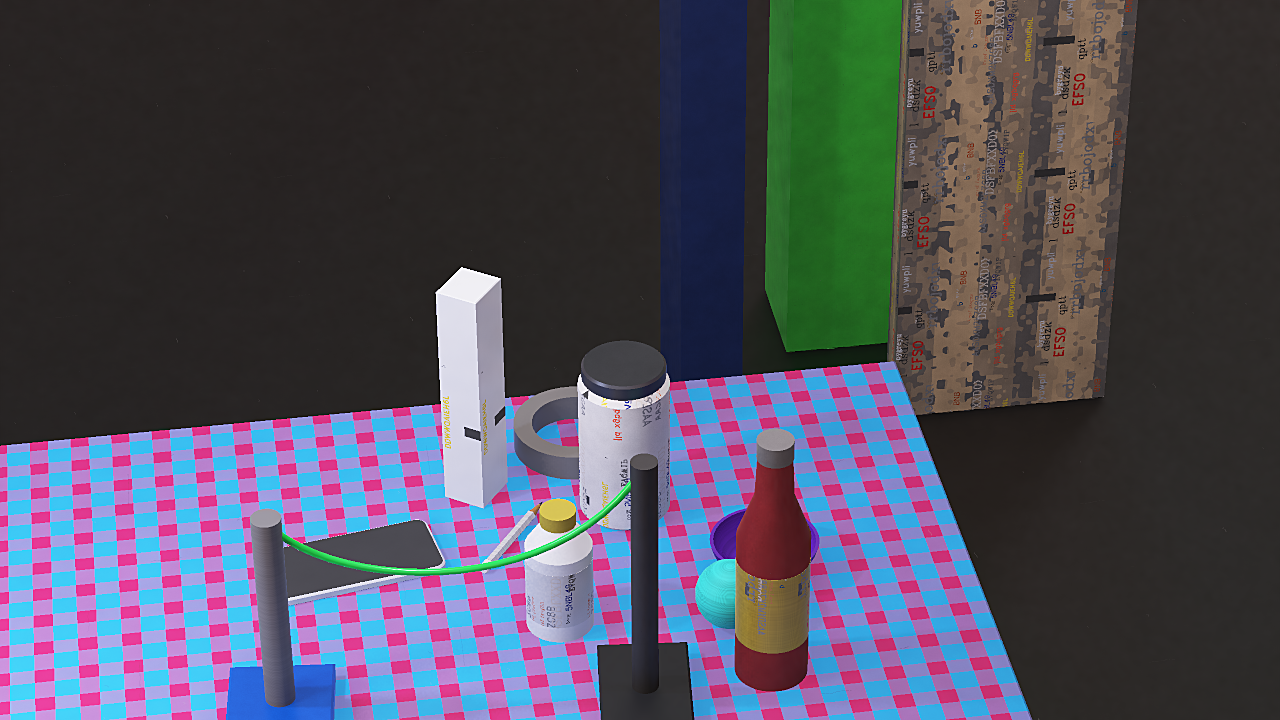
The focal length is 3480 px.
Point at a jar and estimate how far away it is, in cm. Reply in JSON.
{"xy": [621, 425], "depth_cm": 293.9}
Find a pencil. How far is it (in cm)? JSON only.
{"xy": [512, 536], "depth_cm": 299.1}
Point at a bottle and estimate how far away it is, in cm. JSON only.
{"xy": [559, 577], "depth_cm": 284.6}
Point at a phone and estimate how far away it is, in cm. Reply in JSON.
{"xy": [364, 548], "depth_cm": 297.8}
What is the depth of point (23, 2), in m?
5.54
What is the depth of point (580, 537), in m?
2.85
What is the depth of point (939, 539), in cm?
299.7
